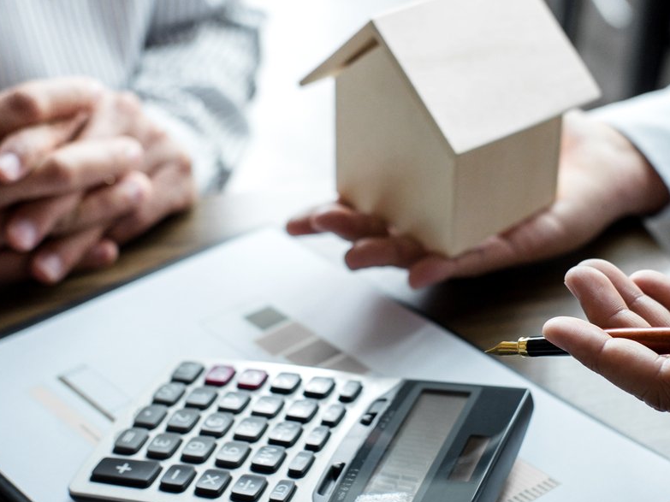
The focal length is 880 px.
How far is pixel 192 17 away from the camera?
1.11 metres

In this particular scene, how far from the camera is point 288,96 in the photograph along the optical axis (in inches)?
95.6

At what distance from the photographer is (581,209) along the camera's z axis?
2.20ft

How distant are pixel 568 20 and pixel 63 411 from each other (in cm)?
188

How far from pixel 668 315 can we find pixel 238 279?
331mm

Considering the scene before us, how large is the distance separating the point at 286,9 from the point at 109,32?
181 centimetres

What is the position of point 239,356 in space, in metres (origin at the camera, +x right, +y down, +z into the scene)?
(-0.06, 0.07, 0.59)

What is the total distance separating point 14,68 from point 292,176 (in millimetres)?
1134

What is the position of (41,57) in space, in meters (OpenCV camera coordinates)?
(-0.32, -0.21, 0.99)

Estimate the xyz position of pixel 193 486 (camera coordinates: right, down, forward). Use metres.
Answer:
(-0.07, 0.12, 0.46)

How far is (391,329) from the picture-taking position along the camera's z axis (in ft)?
2.01

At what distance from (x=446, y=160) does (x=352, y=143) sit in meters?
0.11

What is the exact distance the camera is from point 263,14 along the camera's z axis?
1146 millimetres

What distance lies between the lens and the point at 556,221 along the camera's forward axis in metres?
0.66

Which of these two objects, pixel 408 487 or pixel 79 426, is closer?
pixel 408 487

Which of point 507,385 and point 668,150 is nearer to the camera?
point 507,385

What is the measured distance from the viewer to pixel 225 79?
1.05m

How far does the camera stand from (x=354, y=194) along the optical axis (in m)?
0.68

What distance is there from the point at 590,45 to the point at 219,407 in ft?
7.20

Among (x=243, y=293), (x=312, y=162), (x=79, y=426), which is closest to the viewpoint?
(x=79, y=426)

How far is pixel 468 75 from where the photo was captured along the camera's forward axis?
58cm

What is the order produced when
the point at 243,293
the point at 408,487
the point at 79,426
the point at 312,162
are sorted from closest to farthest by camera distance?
the point at 408,487 < the point at 79,426 < the point at 243,293 < the point at 312,162

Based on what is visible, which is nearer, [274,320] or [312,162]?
[274,320]
